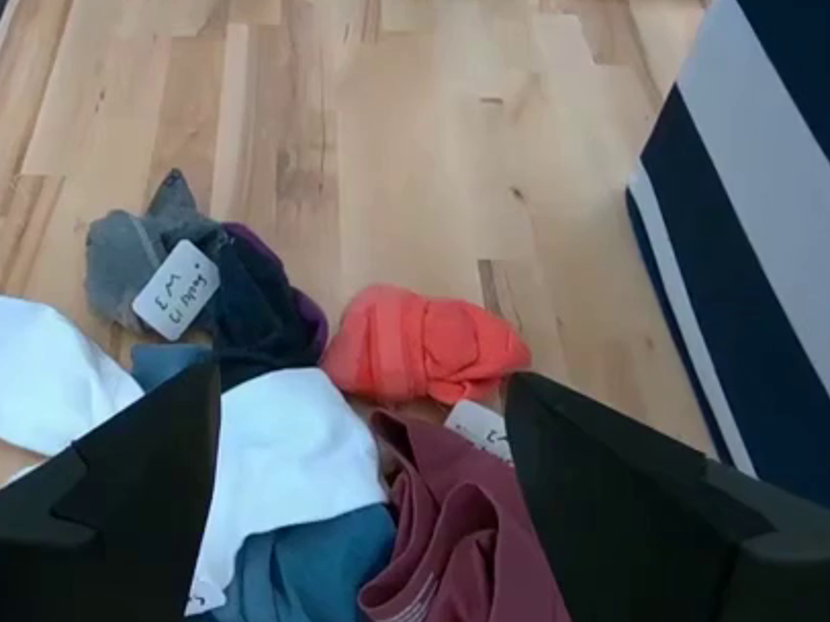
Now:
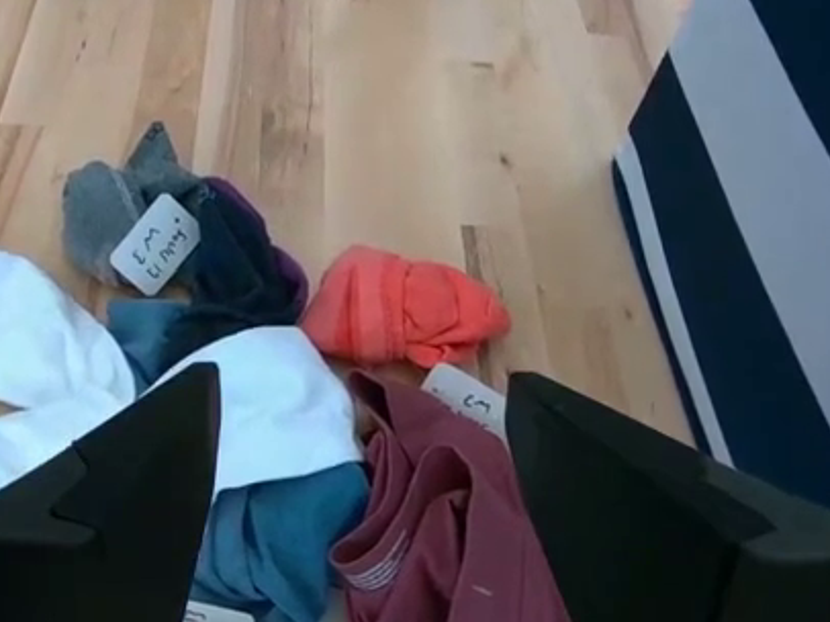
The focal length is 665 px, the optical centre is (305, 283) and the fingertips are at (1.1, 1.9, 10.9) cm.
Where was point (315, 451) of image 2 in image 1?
[340, 493]
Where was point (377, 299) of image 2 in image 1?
[396, 337]
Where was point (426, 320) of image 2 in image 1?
[446, 356]
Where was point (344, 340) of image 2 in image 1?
[365, 380]
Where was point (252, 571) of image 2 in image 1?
[281, 617]
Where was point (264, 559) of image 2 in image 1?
[292, 604]
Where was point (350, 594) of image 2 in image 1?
out of view
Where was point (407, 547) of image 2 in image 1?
[436, 589]
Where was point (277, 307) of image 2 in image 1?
[297, 349]
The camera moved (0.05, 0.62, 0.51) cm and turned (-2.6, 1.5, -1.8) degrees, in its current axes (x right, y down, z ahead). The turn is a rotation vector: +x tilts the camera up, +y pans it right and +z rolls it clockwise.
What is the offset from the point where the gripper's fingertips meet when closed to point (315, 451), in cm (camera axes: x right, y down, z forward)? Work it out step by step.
Match in image 1: (340, 493)
Lens distortion: small, but there's too little parallax to triangulate reliably
Estimated depth ~ 29.0 cm
Right of the camera = (x - centre x) * depth / focal length = (315 - 305) * 29.0 / 665 = 0.4 cm
Down from the camera = (y - centre y) * depth / focal length = (451 - 283) * 29.0 / 665 = 7.3 cm
From the fingertips = (right, down, depth) - fingertips = (0.4, 7.3, 29.0) - (1.1, 1.9, 10.9) = (-0.7, 5.4, 18.1) cm
Between the fingers? no
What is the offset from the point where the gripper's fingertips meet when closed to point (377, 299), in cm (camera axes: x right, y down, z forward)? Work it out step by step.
Match in image 1: (396, 337)
Lens distortion: small, but there's too little parallax to triangulate reliably
Estimated depth ~ 36.0 cm
Right of the camera = (x - centre x) * depth / focal length = (377 - 305) * 36.0 / 665 = 3.9 cm
Down from the camera = (y - centre y) * depth / focal length = (299 - 283) * 36.0 / 665 = 0.9 cm
From the fingertips = (right, down, depth) - fingertips = (3.9, 0.9, 36.0) - (1.1, 1.9, 10.9) = (2.8, -1.0, 25.1) cm
Between the fingers? no
